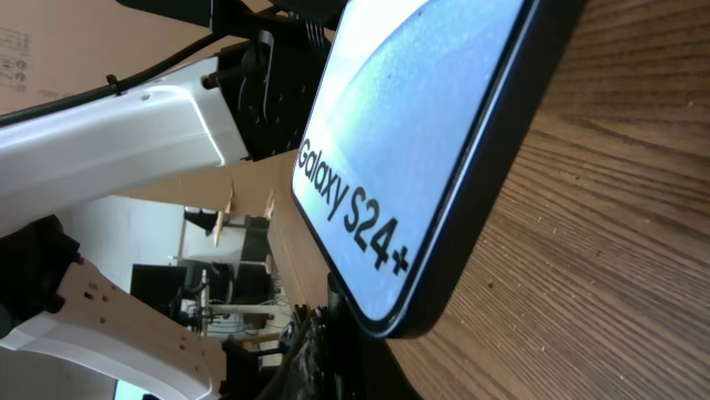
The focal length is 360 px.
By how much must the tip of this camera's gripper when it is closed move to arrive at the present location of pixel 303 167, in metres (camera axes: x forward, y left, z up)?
(0.011, 0.014, 0.044)

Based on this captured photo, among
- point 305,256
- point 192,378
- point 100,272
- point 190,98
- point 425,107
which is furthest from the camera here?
point 305,256

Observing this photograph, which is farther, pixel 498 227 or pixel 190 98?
pixel 498 227

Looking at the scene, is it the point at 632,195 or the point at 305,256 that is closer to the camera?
the point at 632,195

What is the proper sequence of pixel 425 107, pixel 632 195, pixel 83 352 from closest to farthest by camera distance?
pixel 425 107, pixel 632 195, pixel 83 352

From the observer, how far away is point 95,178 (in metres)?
0.219

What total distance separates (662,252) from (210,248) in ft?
13.956

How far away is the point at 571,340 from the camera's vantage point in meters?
0.197

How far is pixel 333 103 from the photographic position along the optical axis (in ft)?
0.312

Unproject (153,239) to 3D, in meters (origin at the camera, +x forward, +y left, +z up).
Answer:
(3.854, 2.132, -0.442)

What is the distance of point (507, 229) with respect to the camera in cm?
24.8

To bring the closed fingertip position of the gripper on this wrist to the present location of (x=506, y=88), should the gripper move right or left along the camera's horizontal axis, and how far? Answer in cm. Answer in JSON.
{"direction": "right", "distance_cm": 1.9}

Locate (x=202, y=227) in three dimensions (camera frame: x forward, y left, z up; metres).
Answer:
(3.898, 1.620, -0.313)

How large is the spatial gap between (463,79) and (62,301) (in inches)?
13.23

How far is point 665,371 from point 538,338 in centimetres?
6.3

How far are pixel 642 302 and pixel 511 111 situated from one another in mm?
183

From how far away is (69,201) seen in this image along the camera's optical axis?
223mm

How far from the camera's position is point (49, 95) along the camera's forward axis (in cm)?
73.7

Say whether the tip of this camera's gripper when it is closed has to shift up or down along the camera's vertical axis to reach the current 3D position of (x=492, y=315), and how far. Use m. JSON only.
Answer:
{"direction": "down", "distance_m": 0.046}

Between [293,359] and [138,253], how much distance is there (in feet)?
14.615

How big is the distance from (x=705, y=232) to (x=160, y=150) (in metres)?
0.280

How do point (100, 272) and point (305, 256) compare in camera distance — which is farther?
point (305, 256)

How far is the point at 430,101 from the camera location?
0.055 metres

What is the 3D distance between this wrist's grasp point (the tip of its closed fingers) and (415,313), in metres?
0.048

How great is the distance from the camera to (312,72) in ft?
0.676

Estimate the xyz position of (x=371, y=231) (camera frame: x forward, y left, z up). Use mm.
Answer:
(62, -3, -6)

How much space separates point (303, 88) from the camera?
209 millimetres
